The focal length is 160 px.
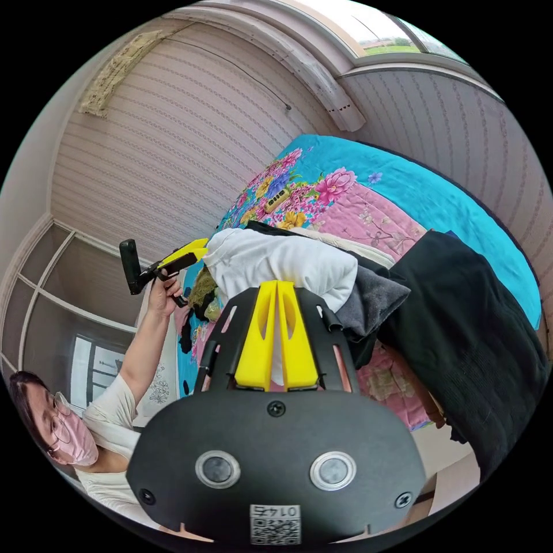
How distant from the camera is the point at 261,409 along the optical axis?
4.4 cm

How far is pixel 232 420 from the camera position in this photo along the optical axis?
0.132 ft

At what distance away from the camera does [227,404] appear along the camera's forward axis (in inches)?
1.76

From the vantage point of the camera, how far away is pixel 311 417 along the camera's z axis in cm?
4.1

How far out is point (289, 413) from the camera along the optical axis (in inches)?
1.69

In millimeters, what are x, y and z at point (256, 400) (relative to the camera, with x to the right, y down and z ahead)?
(-7, 40, 47)

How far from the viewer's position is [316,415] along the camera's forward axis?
1.65 inches

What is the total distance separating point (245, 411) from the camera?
0.04m

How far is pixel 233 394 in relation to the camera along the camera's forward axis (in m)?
0.05

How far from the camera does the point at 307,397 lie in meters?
0.05
